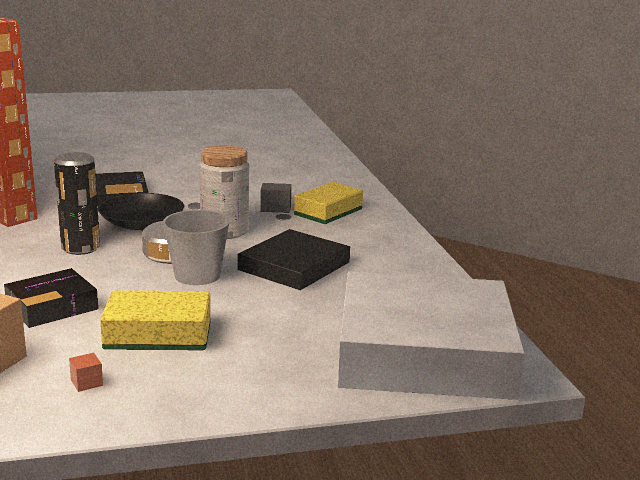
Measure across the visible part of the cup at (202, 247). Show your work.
Real size ≈ 7.1 cm
Endpoints: (168, 247), (224, 247)
Size in the image = 224 - 168 = 56 px
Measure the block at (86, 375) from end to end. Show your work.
Real size ≈ 3.5 cm
Endpoints: (82, 355), (90, 388)
Size in the image = √((90 - 82)² + (388 - 355)²) = 34 px
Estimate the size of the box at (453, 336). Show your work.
Real size ≈ 18.4 cm
Endpoints: (342, 328), (520, 341)
Size in the image = √((520 - 342)² + (341 - 328)²) = 178 px
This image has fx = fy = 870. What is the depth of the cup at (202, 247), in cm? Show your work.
Distance = focal length × real size / size in the image = 870 × 7.1 / 56 = 110.3 cm
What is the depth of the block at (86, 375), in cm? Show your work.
Distance = focal length × real size / size in the image = 870 × 3.5 / 34 = 89.6 cm
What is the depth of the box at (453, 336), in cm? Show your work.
Distance = focal length × real size / size in the image = 870 × 18.4 / 178 = 89.9 cm
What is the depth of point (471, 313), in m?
0.947
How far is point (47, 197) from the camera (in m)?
1.414
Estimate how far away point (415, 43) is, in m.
3.318
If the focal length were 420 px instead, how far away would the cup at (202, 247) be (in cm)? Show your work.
Distance = focal length × real size / size in the image = 420 × 7.1 / 56 = 53.2 cm
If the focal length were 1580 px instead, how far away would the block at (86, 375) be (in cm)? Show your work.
Distance = focal length × real size / size in the image = 1580 × 3.5 / 34 = 162.6 cm
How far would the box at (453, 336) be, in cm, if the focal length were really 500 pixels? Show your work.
Distance = focal length × real size / size in the image = 500 × 18.4 / 178 = 51.7 cm
